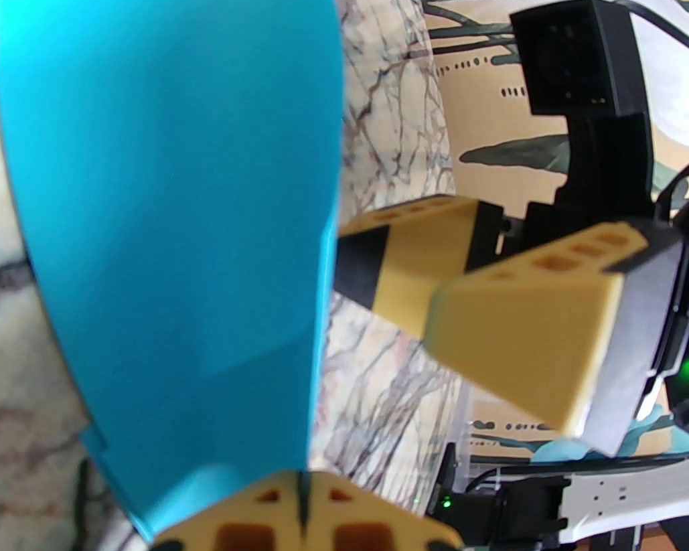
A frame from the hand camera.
Question: Quick one: depth of the spot at pixel (398, 62)? Give it in inches.
Answer: Approx. 12.7 inches.

Question: For this image, is the camera closer to the paper @ (173, 205) or not, when compared with the spot at pixel (51, 475)? Answer yes or no.
Answer: No.

Question: Could you estimate how far the spot at pixel (414, 38) is from the camera? Give it in inches.
Answer: Approx. 15.6 inches.

